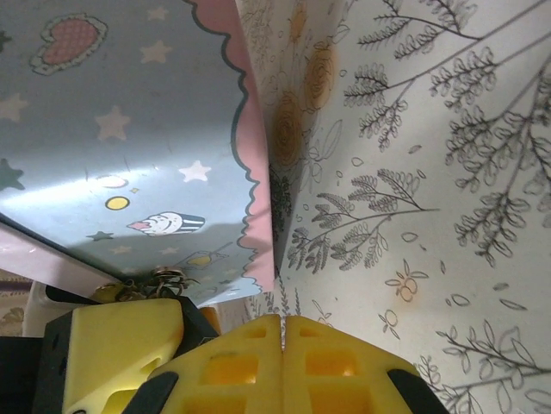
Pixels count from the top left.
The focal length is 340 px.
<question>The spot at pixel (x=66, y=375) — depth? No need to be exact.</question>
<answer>102 mm</answer>
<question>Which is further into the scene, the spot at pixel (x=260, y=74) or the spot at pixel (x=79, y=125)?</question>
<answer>the spot at pixel (x=260, y=74)</answer>
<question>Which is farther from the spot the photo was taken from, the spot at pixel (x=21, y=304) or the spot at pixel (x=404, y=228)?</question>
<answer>the spot at pixel (x=21, y=304)</answer>
